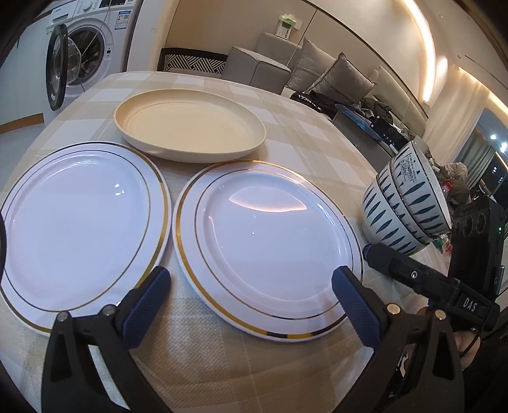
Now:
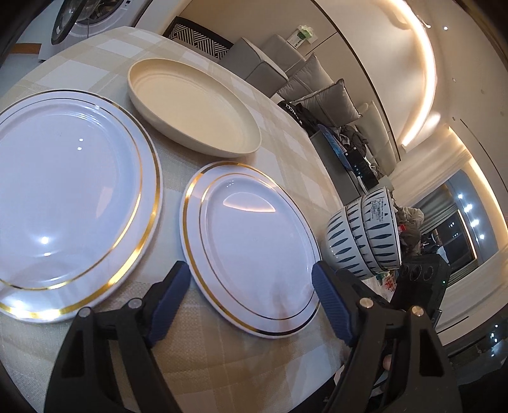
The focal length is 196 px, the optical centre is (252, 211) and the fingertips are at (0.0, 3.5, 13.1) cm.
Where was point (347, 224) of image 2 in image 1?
[382, 194]
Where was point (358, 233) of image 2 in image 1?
[395, 202]
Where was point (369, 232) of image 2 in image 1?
[406, 198]
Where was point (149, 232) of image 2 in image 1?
[160, 248]
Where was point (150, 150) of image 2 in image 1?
[155, 175]
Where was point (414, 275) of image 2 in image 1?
[467, 230]
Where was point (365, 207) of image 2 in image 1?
[395, 171]
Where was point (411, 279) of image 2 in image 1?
[464, 236]
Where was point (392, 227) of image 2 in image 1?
[429, 186]
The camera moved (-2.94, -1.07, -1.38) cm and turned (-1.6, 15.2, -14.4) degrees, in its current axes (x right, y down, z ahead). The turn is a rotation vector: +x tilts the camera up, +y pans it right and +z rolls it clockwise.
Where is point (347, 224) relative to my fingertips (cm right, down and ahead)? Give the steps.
Match in image 1: (382, 194)
Lens distortion: too large to triangulate
Depth by eye ≈ 22.4 cm
Right of the camera ≈ 12.0 cm
Down from the camera ≈ 1.6 cm
Offset = (right, down, depth) - fingertips = (12.0, 1.6, 22.4) - (0.0, 3.5, 13.1) = (12.0, -1.9, 9.3) cm
Between the fingers? no
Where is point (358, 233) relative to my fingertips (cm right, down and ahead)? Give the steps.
Match in image 1: (395, 202)
Lens distortion: too large to triangulate
Depth by eye ≈ 20.9 cm
Right of the camera ≈ 12.8 cm
Down from the camera ≈ 2.7 cm
Offset = (right, down, depth) - fingertips = (12.8, 2.7, 20.9) - (0.0, 3.5, 13.1) = (12.8, -0.8, 7.8) cm
Between the fingers? no
